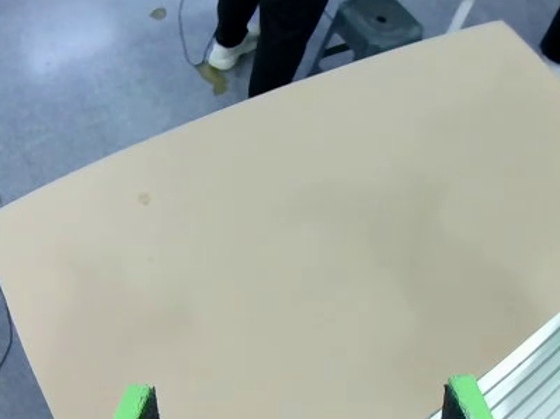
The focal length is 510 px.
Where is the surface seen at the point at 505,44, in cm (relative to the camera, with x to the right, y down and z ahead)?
(52.3, -39.9, 107.6)

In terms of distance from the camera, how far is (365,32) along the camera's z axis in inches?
66.07

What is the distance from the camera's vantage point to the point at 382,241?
0.784 meters

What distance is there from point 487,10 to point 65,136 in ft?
7.353

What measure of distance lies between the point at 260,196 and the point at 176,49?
61.50 inches

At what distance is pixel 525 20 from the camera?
2.551m

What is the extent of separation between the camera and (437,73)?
98.6cm

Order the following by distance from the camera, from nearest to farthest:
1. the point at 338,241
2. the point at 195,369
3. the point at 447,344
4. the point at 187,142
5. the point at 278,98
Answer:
the point at 195,369
the point at 447,344
the point at 338,241
the point at 187,142
the point at 278,98

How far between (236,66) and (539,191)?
1523 mm

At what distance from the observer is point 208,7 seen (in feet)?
7.506

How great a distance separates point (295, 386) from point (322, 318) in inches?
4.16

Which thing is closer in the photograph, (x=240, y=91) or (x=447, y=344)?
(x=447, y=344)

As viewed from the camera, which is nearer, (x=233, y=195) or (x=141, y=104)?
(x=233, y=195)

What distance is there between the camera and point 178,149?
825 millimetres

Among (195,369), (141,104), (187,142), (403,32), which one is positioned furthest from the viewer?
(141,104)

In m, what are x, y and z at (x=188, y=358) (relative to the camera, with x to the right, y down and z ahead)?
(-0.126, 0.201, 0.667)

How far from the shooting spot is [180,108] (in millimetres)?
1985

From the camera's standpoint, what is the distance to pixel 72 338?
2.163 ft

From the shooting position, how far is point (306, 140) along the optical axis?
0.860 metres

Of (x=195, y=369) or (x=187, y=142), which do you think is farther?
(x=187, y=142)

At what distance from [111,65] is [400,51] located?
4.818 ft

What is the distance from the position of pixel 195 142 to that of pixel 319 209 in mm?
233

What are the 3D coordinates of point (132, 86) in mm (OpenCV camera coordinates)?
(-610, -518, 2020)
